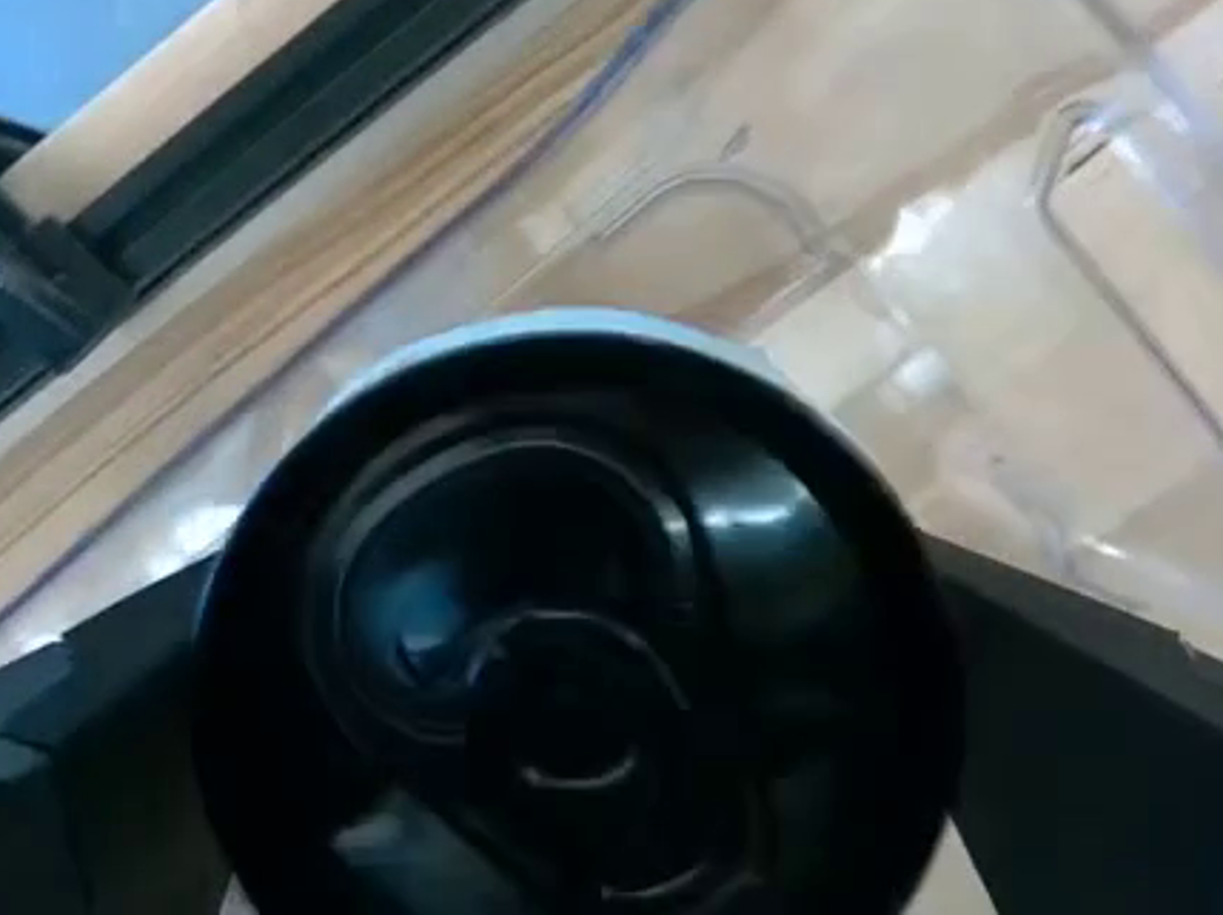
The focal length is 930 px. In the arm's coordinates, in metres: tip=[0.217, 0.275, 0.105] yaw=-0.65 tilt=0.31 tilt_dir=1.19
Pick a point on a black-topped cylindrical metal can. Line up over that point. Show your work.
Black-topped cylindrical metal can: at (568, 614)
Where the gripper would land: (601, 570)
Error right in the picture: about -0.002 m
Error up in the picture: about 0.005 m (as if seen from straight overhead; perspective puts the point's pixel below the landing spot)
Picture right, in the arm's axes = (cos(yaw), sin(yaw)) = (cos(-0.65), sin(-0.65)) = (0.796, -0.605)
Picture up, in the arm's axes = (-sin(yaw), cos(yaw)) = (0.605, 0.796)
Move = error right * picture right + error up * picture up = -0.002 * (0.796, -0.605) + 0.005 * (0.605, 0.796) = (0.001, 0.005) m
New position = tip + move = (0.217, 0.275) + (0.001, 0.005) = (0.218, 0.280) m
Distance to move = sqrt(0.001^2 + 0.005^2) = 0.005 m
Lined up already (within 0.02 m)? 0.005 < 0.02, so yes
